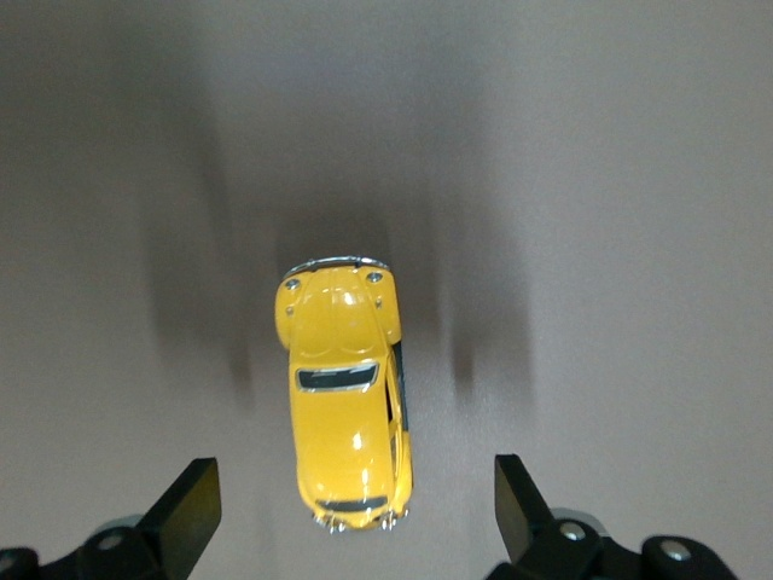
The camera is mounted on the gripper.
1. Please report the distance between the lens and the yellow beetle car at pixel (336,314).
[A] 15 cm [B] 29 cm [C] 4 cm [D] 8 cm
[A] 15 cm
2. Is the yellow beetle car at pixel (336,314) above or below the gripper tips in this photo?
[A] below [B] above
[B] above
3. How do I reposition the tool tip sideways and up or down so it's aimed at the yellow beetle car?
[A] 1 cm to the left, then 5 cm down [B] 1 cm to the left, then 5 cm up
[B] 1 cm to the left, then 5 cm up
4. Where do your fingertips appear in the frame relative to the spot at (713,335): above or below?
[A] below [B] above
[A] below
